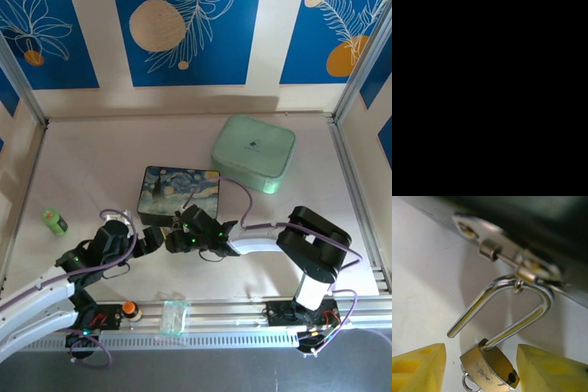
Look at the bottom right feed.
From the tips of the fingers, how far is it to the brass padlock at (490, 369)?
1.2 centimetres

